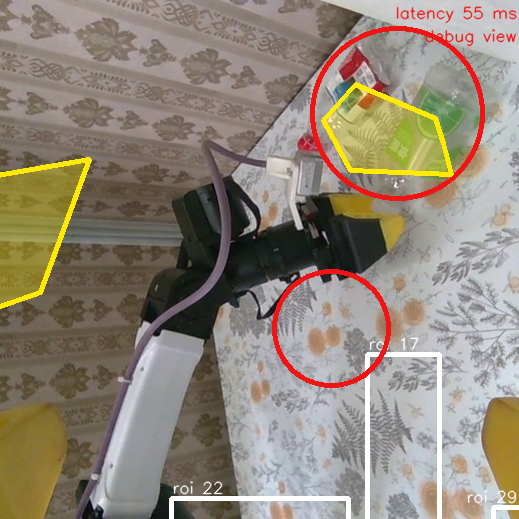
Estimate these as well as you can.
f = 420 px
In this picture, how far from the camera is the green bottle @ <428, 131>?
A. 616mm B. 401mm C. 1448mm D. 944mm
B
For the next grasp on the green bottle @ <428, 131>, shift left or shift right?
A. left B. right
B
